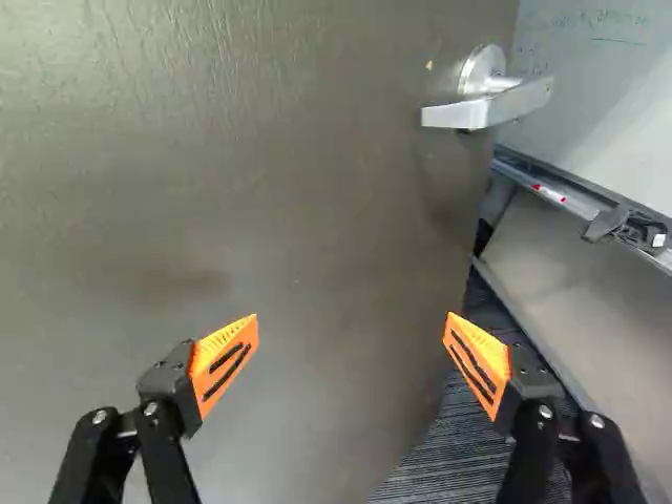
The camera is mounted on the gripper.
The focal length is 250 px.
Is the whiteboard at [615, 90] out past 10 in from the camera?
Yes.
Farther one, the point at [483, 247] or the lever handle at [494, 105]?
Probably the point at [483, 247].
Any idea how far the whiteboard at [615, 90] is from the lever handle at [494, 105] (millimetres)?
About 688 mm.
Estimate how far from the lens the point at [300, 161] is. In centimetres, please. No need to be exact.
It's roughly 16 cm from the lens.
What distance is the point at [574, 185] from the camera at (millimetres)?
Estimated at 719 mm.
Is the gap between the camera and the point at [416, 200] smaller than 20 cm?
No.
